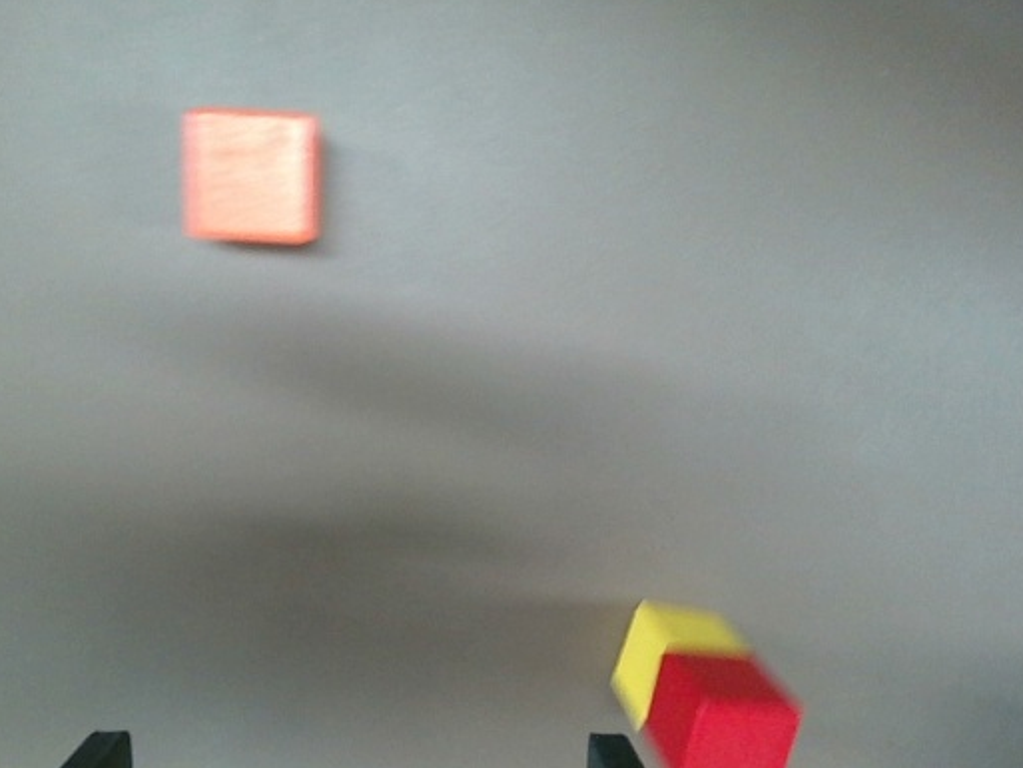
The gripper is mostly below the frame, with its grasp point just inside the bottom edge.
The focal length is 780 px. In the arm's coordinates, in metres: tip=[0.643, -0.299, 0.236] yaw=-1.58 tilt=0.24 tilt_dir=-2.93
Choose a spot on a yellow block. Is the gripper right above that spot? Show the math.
Yellow block: pixel (665, 629)
Spot straight below the gripper: (363, 431)
Offset right in the image: about 0.155 m
Offset up in the image: about -0.107 m
Image right, in the arm's axes = (cos(yaw), sin(yaw)) = (cos(-1.58), sin(-1.58)) = (-0.009, -1.000)
Image up, in the arm's axes = (-sin(yaw), cos(yaw)) = (1.000, -0.009)
Move = offset right * image right + offset up * image up = 0.155 * (-0.009, -1.000) + (-0.107) * (1.000, -0.009) = (-0.108, -0.154) m
New position = tip + move = (0.643, -0.299) + (-0.108, -0.154) = (0.535, -0.453) m
Distance to move = sqrt((-0.108)^2 + (-0.154)^2) = 0.188 m
Lined up (within 0.02 m)? 0.188 >= 0.02, so no
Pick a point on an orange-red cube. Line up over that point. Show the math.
Orange-red cube: pixel (252, 162)
Spot straight below the gripper: (363, 431)
Offset right in the image: about -0.040 m
Offset up in the image: about 0.128 m
Image right, in the arm's axes = (cos(yaw), sin(yaw)) = (cos(-1.58), sin(-1.58)) = (-0.009, -1.000)
Image up, in the arm's axes = (-sin(yaw), cos(yaw)) = (1.000, -0.009)
Move = offset right * image right + offset up * image up = -0.040 * (-0.009, -1.000) + 0.128 * (1.000, -0.009) = (0.128, 0.039) m
New position = tip + move = (0.643, -0.299) + (0.128, 0.039) = (0.771, -0.260) m
Distance to move = sqrt(0.128^2 + 0.039^2) = 0.134 m
Lined up before moving (within 0.02 m)? 0.134 >= 0.02, so no
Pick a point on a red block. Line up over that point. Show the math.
Red block: pixel (720, 725)
Spot straight below the gripper: (363, 431)
Offset right in the image: about 0.152 m
Offset up in the image: about -0.111 m
Image right, in the arm's axes = (cos(yaw), sin(yaw)) = (cos(-1.58), sin(-1.58)) = (-0.009, -1.000)
Image up, in the arm's axes = (-sin(yaw), cos(yaw)) = (1.000, -0.009)
Move = offset right * image right + offset up * image up = 0.152 * (-0.009, -1.000) + (-0.111) * (1.000, -0.009) = (-0.112, -0.151) m
New position = tip + move = (0.643, -0.299) + (-0.112, -0.151) = (0.531, -0.450) m
Distance to move = sqrt((-0.112)^2 + (-0.151)^2) = 0.188 m
Lined up before moving (within 0.02 m)? 0.188 >= 0.02, so no
